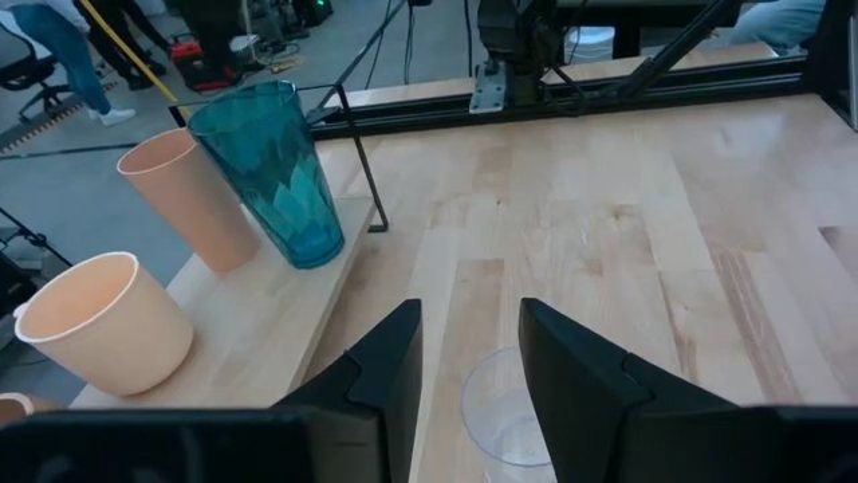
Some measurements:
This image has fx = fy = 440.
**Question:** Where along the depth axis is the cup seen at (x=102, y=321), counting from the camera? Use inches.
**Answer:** Around 11.5in.

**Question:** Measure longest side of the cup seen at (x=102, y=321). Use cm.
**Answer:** Probably 11.0cm.

